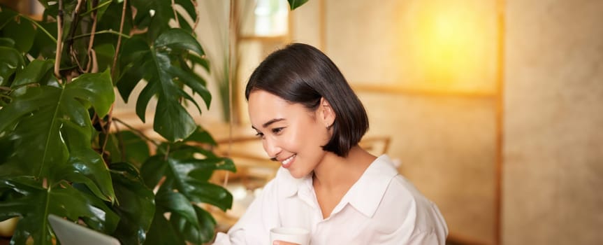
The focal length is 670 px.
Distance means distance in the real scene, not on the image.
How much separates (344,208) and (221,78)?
483 centimetres

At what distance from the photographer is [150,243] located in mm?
1815

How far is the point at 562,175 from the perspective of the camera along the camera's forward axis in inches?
139

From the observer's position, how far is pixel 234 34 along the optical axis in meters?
6.41

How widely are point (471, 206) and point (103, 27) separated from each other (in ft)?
9.37

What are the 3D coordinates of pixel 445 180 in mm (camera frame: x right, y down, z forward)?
(916, 367, 4266)

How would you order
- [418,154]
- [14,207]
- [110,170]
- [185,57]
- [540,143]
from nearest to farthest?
[14,207], [110,170], [185,57], [540,143], [418,154]

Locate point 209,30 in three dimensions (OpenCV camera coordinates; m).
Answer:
(-0.94, -0.94, 6.88)

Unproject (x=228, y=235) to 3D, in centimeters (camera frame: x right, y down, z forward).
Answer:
(-19, 29, 172)

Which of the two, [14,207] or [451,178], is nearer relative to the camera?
[14,207]

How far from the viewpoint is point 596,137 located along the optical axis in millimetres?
3354

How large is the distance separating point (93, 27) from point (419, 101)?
9.74 ft

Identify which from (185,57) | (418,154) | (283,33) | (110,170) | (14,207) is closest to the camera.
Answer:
(14,207)

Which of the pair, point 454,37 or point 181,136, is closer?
point 181,136

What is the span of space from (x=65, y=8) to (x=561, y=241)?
115 inches

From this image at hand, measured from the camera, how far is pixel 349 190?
1589mm

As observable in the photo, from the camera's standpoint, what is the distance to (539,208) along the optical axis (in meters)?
3.67

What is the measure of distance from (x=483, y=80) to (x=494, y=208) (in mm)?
756

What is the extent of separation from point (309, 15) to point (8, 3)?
236 centimetres

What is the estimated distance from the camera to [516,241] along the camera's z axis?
12.5 feet

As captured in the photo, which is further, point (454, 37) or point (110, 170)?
point (454, 37)

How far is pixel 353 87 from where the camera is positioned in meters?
4.89

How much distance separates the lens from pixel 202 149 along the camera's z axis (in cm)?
203
